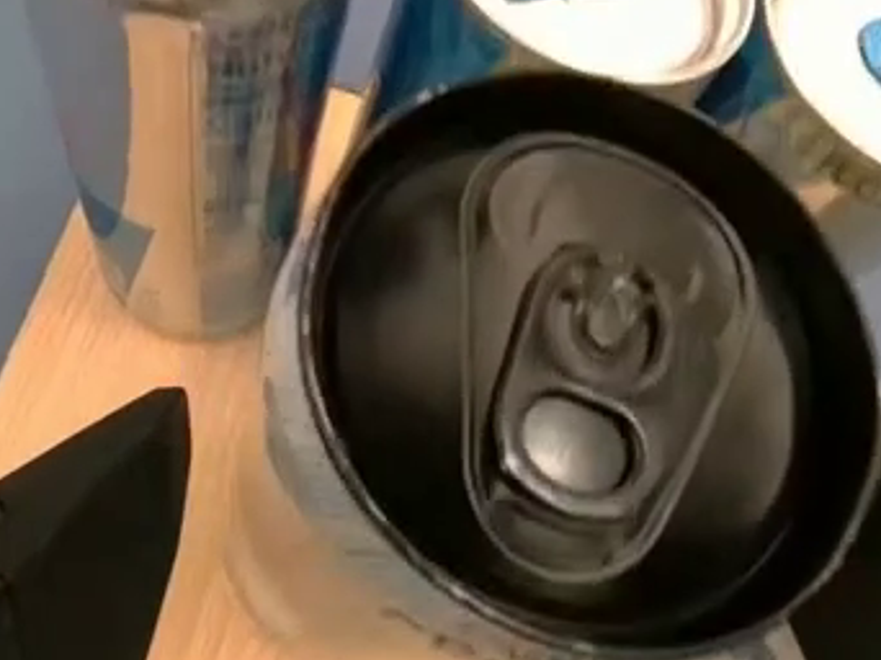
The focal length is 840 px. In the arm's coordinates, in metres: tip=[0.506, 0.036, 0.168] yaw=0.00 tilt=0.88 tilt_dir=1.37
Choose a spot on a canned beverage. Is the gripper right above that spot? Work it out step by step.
Canned beverage: pixel (593, 336)
Where the gripper would land: (480, 433)
Offset right in the picture ≈ 0.000 m
Offset up in the picture ≈ -0.001 m
Picture right, in the arm's axes = (cos(yaw), sin(yaw)) = (cos(0.00), sin(0.00)) = (1.000, 0.000)
Picture up, in the arm's axes = (-sin(yaw), cos(yaw)) = (0.000, 1.000)
Move = offset right × picture right + offset up × picture up = 0.000 × (1.000, 0.000) + (-0.001) × (0.000, 1.000) = (0.000, -0.001) m
New position = tip + move = (0.506, 0.036) + (0.000, -0.001) = (0.506, 0.035) m
Distance to move = √(0.000² + (-0.001)²) = 0.001 m
Lined up (within 0.02 m)? 0.001 < 0.02, so yes
